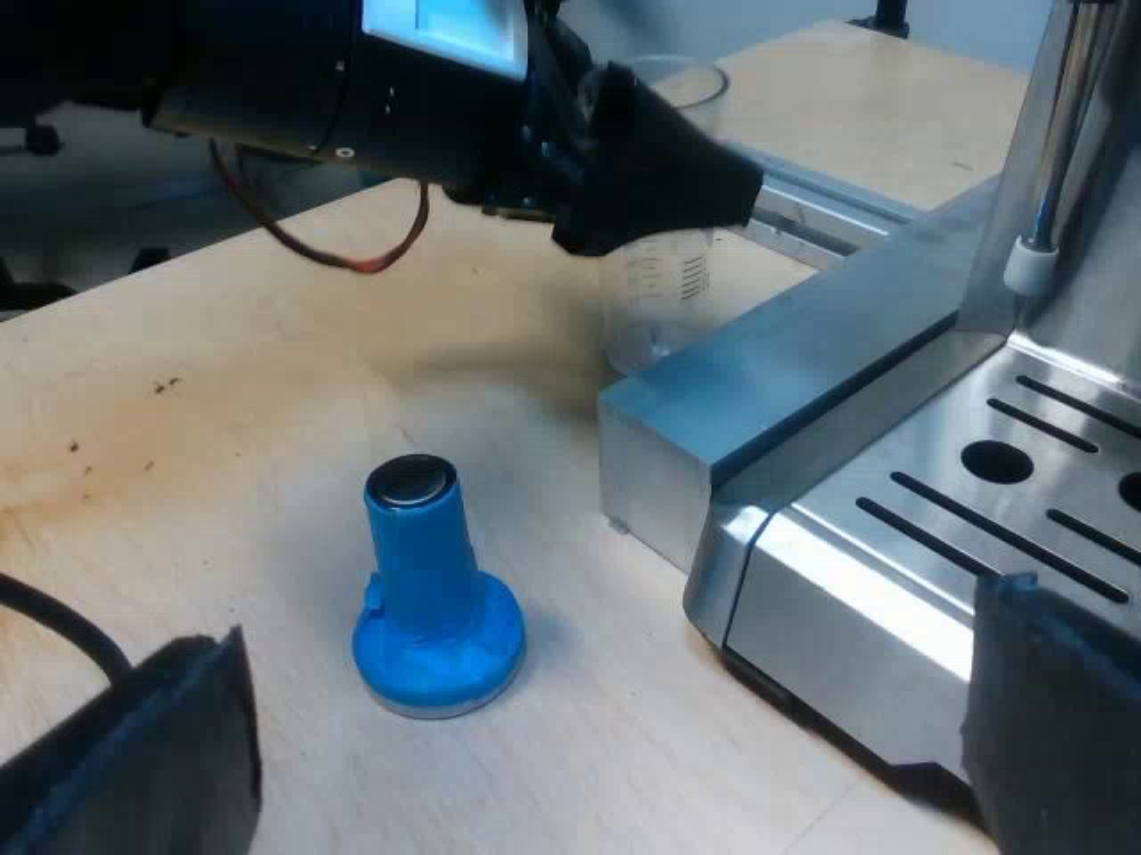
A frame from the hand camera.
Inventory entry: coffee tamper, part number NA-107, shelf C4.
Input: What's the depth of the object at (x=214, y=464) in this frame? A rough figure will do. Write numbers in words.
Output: Sixteen inches.
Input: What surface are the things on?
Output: They are on a pale wooden tabletop.
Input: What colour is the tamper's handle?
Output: The tamper's handle is blue.
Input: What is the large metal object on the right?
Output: An espresso machine
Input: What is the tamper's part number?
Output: NA-107
